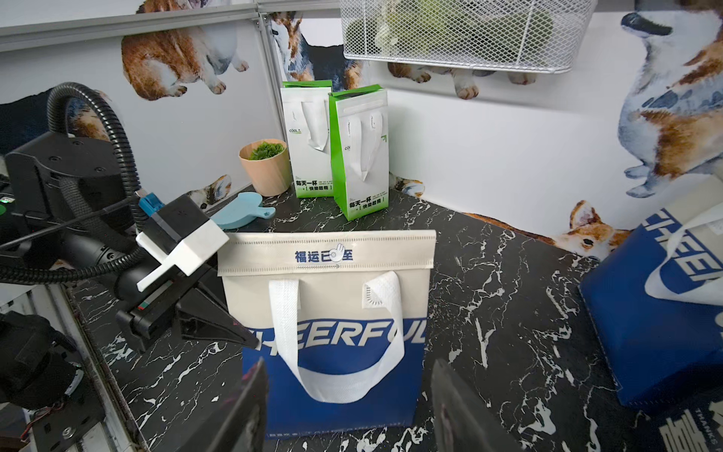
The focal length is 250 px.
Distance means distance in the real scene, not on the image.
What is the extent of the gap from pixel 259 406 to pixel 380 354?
0.657 feet

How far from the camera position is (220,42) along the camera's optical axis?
68.8 centimetres

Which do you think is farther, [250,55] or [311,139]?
[250,55]

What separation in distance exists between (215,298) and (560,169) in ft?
2.067

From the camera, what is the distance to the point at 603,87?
41.3 centimetres

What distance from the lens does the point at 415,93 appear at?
0.595 meters

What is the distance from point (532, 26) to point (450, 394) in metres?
0.454

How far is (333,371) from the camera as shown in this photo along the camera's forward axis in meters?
0.266

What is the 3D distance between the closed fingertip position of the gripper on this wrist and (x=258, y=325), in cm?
17.2

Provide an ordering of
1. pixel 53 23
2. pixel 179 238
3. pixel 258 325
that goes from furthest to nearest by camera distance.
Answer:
pixel 53 23, pixel 258 325, pixel 179 238

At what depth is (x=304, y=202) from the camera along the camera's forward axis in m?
0.714

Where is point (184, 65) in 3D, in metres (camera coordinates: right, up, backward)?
(-0.423, 0.388, -0.642)

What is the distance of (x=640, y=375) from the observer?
1.056 feet

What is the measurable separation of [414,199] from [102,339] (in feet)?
2.367

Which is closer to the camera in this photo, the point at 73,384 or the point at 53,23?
the point at 73,384

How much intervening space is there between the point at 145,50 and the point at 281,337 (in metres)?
0.714

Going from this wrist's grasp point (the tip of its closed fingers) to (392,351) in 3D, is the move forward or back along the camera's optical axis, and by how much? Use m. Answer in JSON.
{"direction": "forward", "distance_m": 0.155}

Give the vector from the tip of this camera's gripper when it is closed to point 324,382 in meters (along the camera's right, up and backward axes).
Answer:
(-0.028, -0.100, -0.171)

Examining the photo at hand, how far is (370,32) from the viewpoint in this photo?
46.7 cm

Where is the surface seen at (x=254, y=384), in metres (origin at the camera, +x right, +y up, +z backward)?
(-0.031, -0.047, -0.082)

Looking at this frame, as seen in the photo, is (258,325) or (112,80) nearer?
(258,325)

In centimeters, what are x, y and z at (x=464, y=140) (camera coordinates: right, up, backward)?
(26.2, 19.1, -58.3)

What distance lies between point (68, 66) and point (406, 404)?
820mm

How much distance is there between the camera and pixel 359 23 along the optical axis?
47.3 cm

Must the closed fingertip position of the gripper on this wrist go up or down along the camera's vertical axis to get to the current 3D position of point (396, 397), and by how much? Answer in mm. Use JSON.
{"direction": "down", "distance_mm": 134}

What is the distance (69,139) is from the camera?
21.3 cm

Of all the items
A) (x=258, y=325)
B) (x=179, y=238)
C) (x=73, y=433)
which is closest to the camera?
(x=179, y=238)
